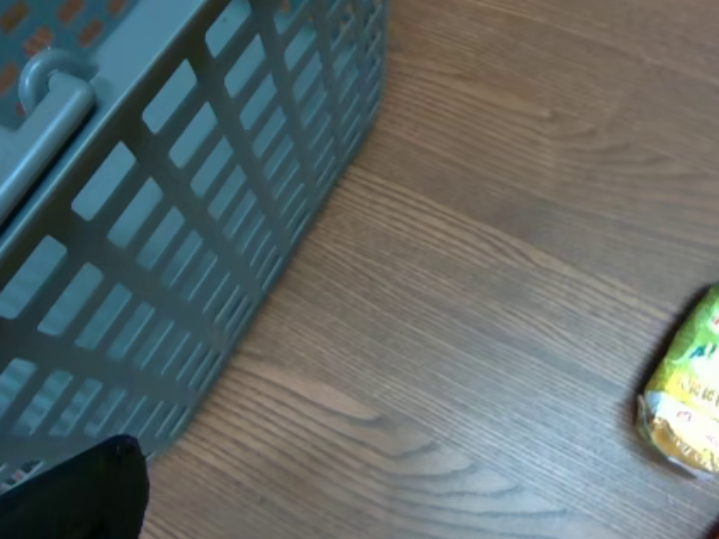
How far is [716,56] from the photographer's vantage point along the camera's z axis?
0.451m

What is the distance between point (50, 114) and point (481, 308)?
1.007ft

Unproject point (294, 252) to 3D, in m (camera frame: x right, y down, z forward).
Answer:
(-0.047, -0.013, 0.426)

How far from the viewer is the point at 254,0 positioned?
0.697ft

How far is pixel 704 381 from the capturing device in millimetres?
325

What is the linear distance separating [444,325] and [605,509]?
0.160 metres

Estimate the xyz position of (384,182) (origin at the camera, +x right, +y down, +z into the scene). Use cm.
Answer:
(2.2, -6.9, 44.1)

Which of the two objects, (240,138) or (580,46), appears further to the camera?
(580,46)

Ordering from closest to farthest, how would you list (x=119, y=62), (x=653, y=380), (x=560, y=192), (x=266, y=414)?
(x=119, y=62), (x=653, y=380), (x=266, y=414), (x=560, y=192)

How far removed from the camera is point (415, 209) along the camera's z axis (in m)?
0.430

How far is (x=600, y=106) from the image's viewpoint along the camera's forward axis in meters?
0.446

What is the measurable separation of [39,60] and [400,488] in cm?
30.8

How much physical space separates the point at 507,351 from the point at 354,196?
16.8 centimetres

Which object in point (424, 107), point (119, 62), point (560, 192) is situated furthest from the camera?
point (424, 107)

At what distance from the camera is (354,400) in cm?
38.3

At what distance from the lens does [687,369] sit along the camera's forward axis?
33.1 centimetres

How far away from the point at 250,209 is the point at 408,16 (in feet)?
0.987

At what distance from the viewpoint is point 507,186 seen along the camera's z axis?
42.9 centimetres

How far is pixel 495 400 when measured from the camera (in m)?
0.371

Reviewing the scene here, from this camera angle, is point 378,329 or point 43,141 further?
point 378,329

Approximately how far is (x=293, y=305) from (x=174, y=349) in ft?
0.395

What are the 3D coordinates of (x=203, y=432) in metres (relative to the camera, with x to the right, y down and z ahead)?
(-0.105, 0.111, 0.389)

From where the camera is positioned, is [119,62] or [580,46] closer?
[119,62]
